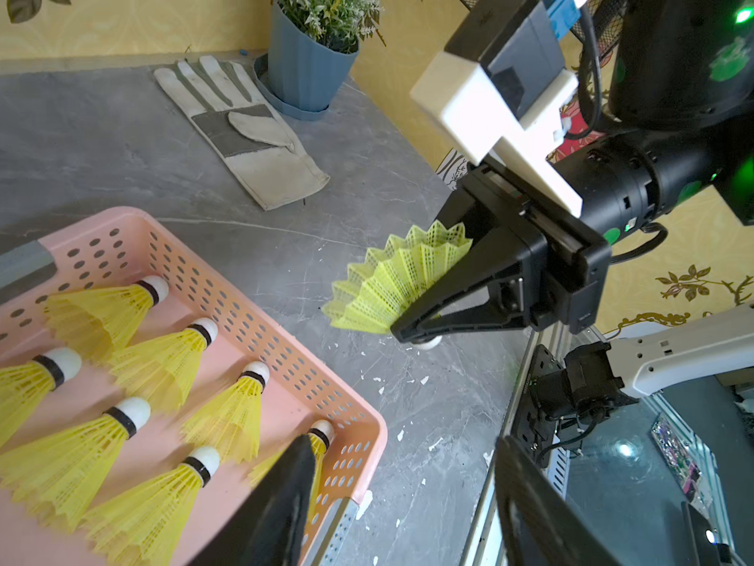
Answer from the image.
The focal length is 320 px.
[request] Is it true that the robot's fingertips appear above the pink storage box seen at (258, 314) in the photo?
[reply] no
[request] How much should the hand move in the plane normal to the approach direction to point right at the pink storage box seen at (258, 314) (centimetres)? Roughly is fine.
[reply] 12 to the left and 7 down
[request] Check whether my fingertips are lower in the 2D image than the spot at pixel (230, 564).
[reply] no
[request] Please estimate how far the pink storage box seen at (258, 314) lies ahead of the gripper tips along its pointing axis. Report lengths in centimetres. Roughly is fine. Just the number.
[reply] 17
